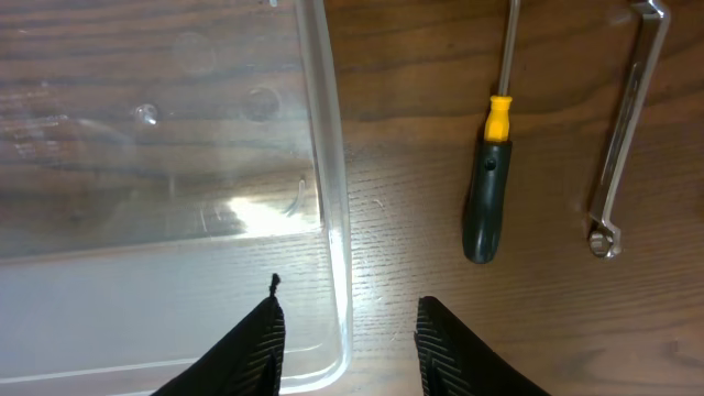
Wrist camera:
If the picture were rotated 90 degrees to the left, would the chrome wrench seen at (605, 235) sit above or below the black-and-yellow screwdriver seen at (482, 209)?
above
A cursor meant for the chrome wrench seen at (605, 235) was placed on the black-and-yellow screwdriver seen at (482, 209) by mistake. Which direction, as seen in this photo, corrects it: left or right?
right
